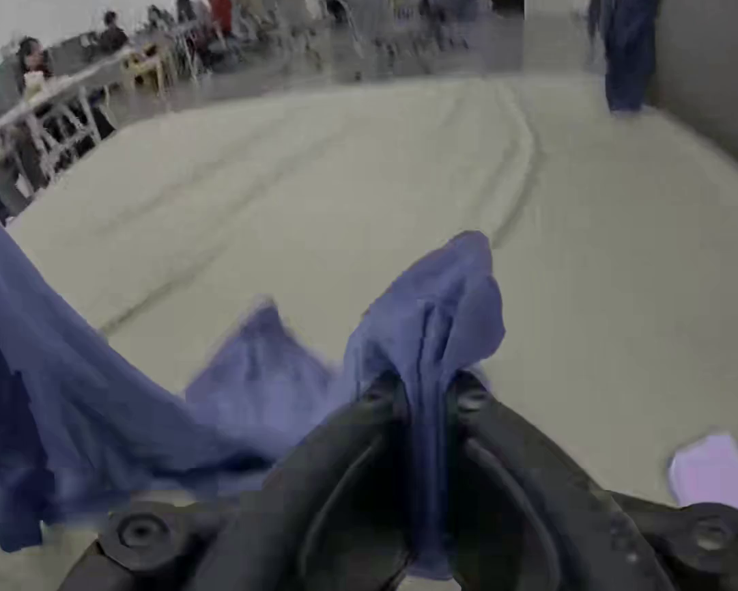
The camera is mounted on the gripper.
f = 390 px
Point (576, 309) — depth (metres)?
0.424 m

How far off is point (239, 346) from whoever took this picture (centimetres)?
46.4 cm

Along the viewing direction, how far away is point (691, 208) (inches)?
19.3 in

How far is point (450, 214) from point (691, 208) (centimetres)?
42.9 cm

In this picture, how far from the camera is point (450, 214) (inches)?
23.4 in

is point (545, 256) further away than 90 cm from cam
nope

